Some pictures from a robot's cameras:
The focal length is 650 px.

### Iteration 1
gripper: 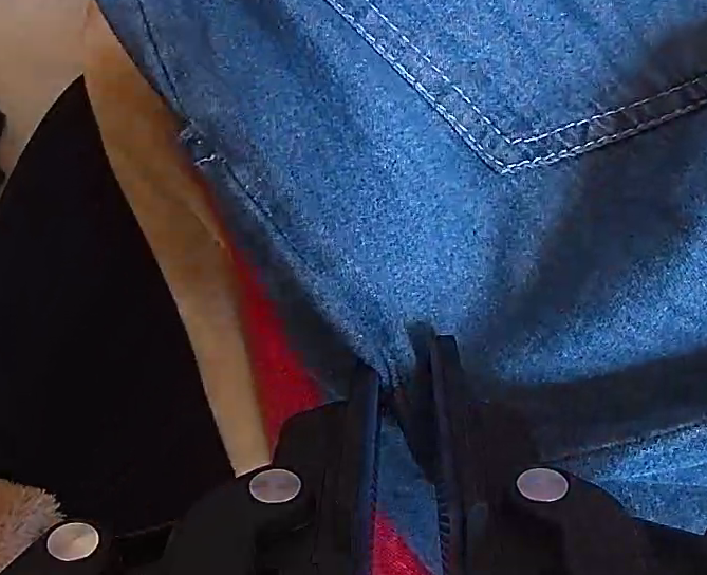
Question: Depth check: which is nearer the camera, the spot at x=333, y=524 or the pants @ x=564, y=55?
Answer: spot at x=333, y=524

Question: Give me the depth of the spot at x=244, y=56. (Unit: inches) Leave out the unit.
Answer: 4.8

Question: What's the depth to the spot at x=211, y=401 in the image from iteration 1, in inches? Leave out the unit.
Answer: 6.7

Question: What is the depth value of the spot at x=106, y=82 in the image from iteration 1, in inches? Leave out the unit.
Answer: 8.3


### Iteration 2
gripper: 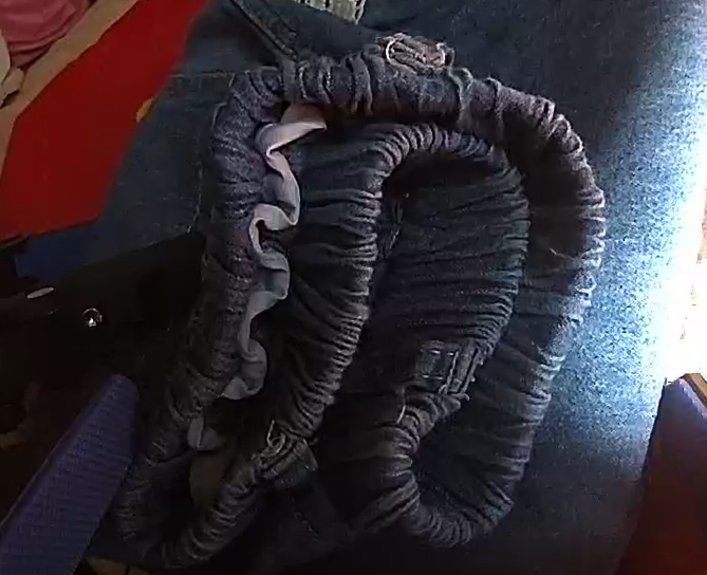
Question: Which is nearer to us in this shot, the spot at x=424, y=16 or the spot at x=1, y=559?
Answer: spot at x=1, y=559

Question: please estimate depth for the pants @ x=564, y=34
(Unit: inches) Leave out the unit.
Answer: 5.3

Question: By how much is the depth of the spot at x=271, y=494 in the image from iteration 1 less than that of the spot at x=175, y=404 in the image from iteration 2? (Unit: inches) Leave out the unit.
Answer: 1.0

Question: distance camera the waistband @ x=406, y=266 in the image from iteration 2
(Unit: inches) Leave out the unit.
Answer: 4.3

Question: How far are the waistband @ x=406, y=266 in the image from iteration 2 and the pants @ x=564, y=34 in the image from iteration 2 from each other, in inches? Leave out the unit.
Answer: 2.8

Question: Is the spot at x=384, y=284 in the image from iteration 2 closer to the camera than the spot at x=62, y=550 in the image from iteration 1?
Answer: Nope.

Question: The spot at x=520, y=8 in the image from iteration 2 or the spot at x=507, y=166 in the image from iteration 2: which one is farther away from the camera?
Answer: spot at x=520, y=8 in the image from iteration 2

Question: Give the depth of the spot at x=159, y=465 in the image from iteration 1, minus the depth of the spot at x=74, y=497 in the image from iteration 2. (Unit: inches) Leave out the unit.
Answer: 2.9

